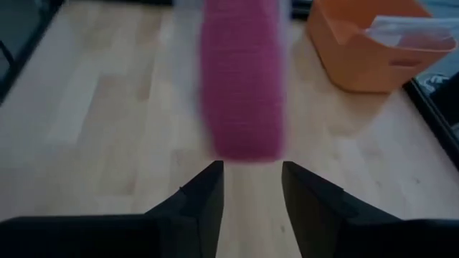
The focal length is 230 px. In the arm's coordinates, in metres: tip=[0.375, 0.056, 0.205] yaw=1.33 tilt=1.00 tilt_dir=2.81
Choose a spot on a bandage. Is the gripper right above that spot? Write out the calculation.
Bandage: at (240, 85)
Where the gripper would land: (254, 169)
Error right in the image ≈ -0.011 m
Error up in the image ≈ 0.020 m
Image right, in the arm's axes = (cos(yaw), sin(yaw)) = (cos(1.33), sin(1.33)) = (0.238, 0.971)
Image up, in the arm's axes = (-sin(yaw), cos(yaw)) = (-0.971, 0.238)
Move = error right × image right + error up × image up = -0.011 × (0.238, 0.971) + 0.020 × (-0.971, 0.238) = (-0.022, -0.006) m
Goal = tip + move = (0.375, 0.056) + (-0.022, -0.006) = (0.353, 0.050) m
Length of the move = √((-0.022)² + (-0.006)²) = 0.023 m
Lined up (within 0.02 m)? 0.023 ≥ 0.02, so no
